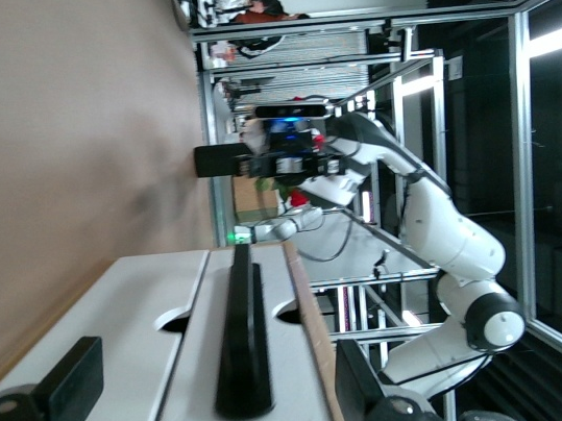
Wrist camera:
Query: What lateral offset do the fingertips have to make up to be aligned with the black handle at pixel (243, 341)?
Result: 9 millimetres to the right.
Query: Robot, how far forward along the gripper's axis is the black handle at pixel (243, 341) from your fingertips?
A) 58 millimetres
B) 35 millimetres
Result: B
